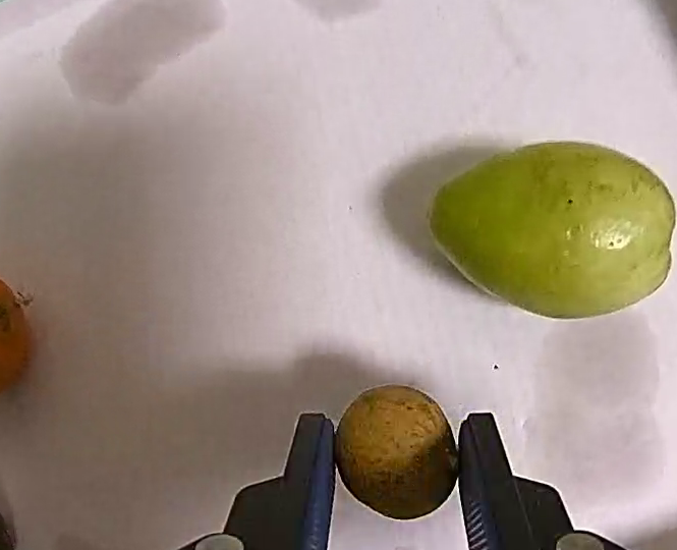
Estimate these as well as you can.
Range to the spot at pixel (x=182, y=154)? 17.6cm
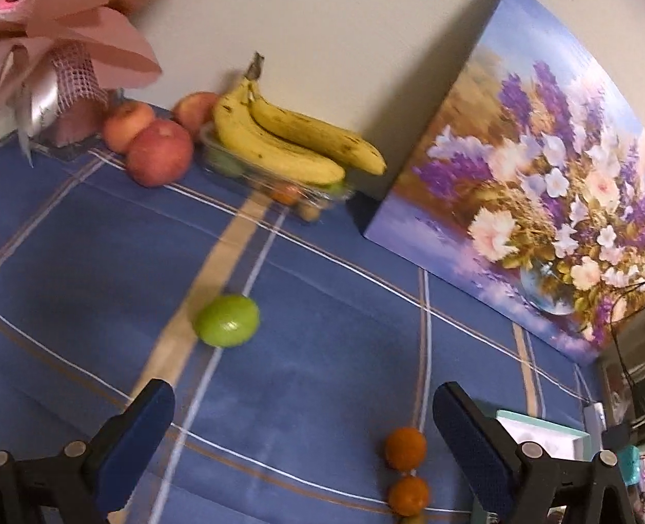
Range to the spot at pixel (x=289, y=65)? 34.1cm
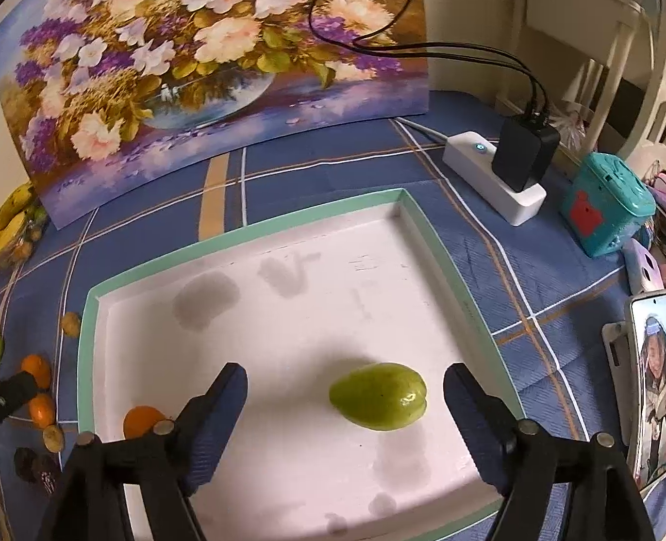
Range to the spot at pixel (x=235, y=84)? 28.6cm
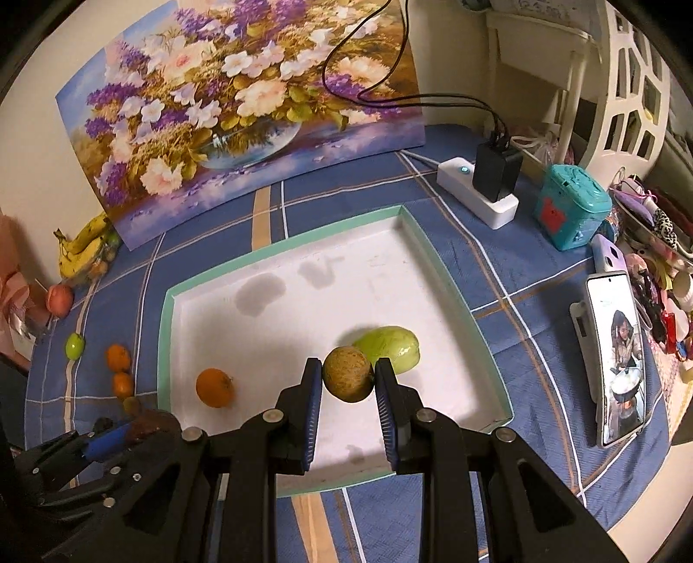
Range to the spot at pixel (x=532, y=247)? 25.2cm
